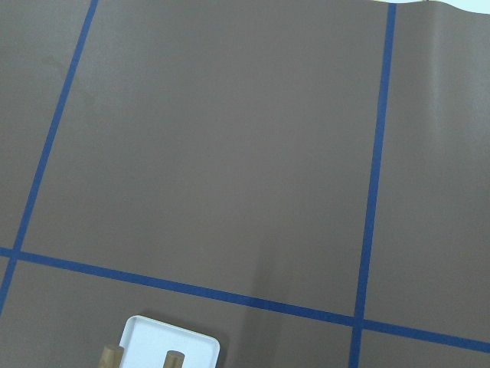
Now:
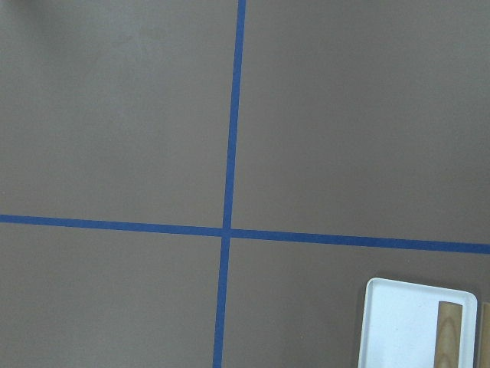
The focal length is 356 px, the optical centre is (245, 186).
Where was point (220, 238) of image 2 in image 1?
[8, 259]
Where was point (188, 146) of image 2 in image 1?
[1, 165]
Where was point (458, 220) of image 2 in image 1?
[223, 270]
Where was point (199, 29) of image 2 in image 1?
[38, 57]
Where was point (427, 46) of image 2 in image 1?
[230, 108]
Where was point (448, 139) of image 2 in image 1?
[229, 194]
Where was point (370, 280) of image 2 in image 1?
[132, 317]
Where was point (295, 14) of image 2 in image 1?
[125, 59]
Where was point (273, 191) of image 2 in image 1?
[67, 220]
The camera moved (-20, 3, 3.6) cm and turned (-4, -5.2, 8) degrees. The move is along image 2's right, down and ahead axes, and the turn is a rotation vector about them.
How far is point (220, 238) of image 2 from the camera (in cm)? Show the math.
Same point in image 1: (8, 259)
Lens distortion: small
Corrected for the turn = (8, 259) rotated by (4, 5.2, -8) degrees = (65, 258)
Parallax in x = 65 − 220 = -155 px
Pixels from centre = 65 − 245 = -180 px
Depth = (focal length × move right − pixels from centre × move ahead) / parallax = (356 × (-20) − (-180) × 3.6) / (-155) = (-7120 − (-648)) / (-155) = -6472 / (-155) = 41.8 cm
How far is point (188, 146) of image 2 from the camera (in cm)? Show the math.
Same point in image 1: (1, 165)
Lens distortion: small
Corrected for the turn = (1, 165) rotated by (4, 5.2, -8) degrees = (43, 172)
Parallax in x = 43 − 188 = -145 px
Pixels from centre = 43 − 245 = -202 px
Depth = (focal length × move right − pixels from centre × move ahead) / parallax = (356 × (-20) − (-202) × 3.6) / (-145) = (-7120 − (-727.2)) / (-145) = -6392.8 / (-145) = 44.1 cm
